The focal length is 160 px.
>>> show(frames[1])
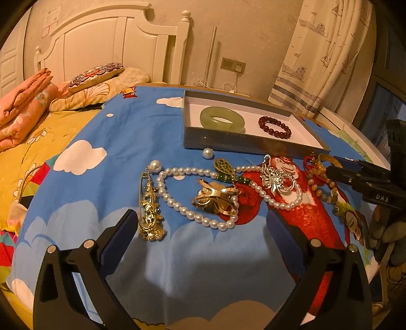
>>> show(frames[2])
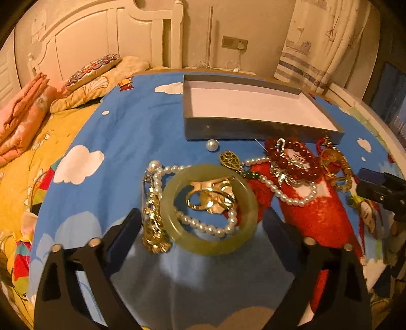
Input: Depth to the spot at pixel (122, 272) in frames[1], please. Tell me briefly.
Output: Maybe 85 millimeters.
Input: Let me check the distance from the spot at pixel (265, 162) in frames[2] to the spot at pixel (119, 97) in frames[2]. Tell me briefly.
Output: Around 282 millimeters, point to point.
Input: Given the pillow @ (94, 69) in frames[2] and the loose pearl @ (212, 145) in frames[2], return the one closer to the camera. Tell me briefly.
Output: The loose pearl.
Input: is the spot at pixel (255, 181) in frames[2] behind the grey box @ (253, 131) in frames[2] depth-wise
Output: Nope
